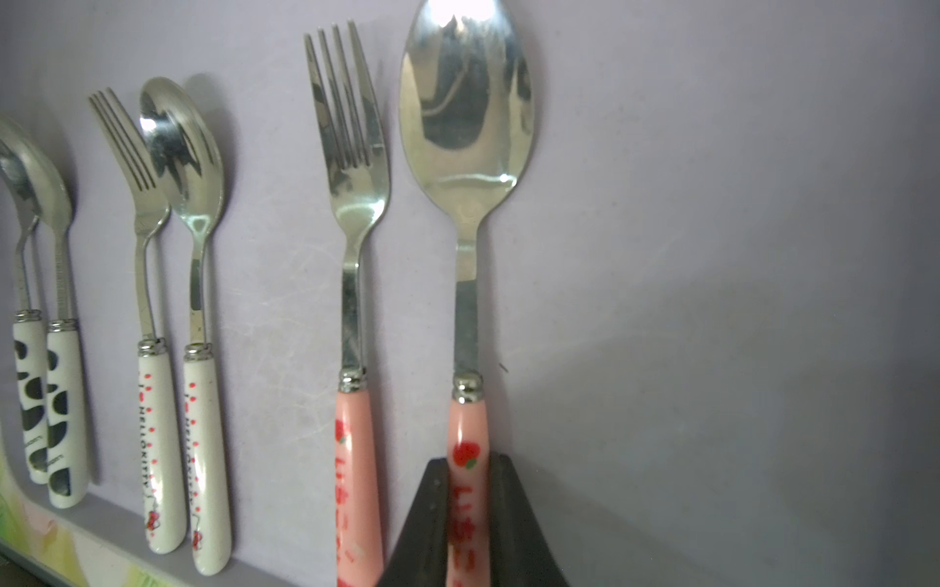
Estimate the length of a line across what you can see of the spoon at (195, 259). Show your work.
Actual size ≈ 16.8 cm
Edge pixels: (173, 82), (231, 550)
Size in the image = √((231 − 173)² + (550 − 82)²) = 472 px
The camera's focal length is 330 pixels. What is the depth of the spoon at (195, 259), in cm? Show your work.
Distance = focal length × actual size ÷ size in the image = 330 × 16.8 ÷ 472 = 11.7 cm
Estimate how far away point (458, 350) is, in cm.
9.4
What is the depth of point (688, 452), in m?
0.080
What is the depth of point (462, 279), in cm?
9.4
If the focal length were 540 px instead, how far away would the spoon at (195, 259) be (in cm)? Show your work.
Distance = focal length × actual size ÷ size in the image = 540 × 16.8 ÷ 472 = 19.2 cm
